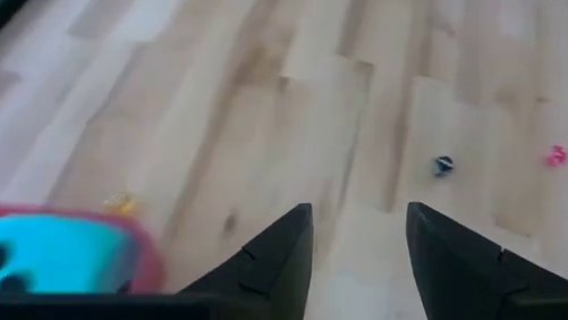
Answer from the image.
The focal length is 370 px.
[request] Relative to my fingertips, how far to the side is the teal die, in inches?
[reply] 6.6 in left
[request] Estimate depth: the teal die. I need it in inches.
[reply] approx. 7.6 in
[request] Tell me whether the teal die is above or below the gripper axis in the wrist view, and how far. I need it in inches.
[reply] 2.4 in down
